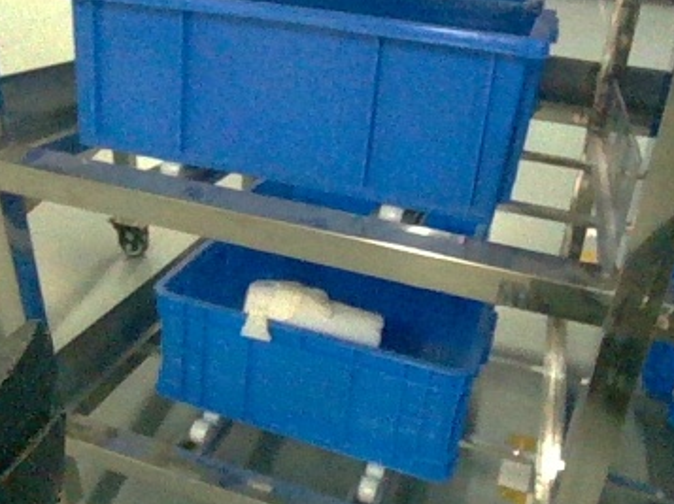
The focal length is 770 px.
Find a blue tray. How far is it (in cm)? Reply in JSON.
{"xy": [344, 84], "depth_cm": 68.4}
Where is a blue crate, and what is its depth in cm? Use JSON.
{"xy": [391, 404], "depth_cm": 92.0}
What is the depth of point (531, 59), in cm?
62.3
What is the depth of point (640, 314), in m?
0.61
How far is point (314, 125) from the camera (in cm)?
70.9
